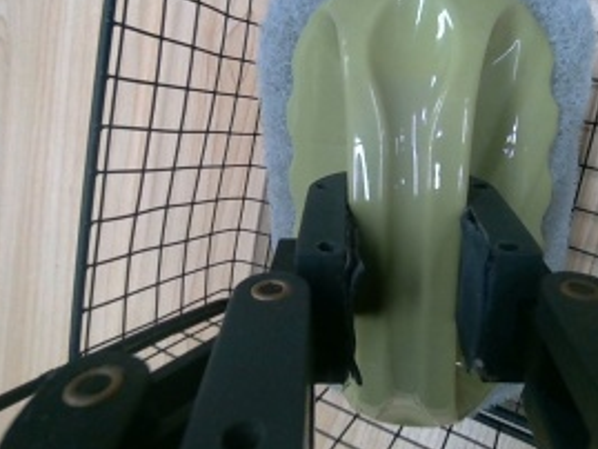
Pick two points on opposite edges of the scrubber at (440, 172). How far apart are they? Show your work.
True span ≈ 7.9 cm
Edge pixels: (270, 172), (576, 172)
Span in the image = 576 − 270 = 306 px
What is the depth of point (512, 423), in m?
0.147
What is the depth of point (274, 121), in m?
0.134
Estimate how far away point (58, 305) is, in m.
0.265
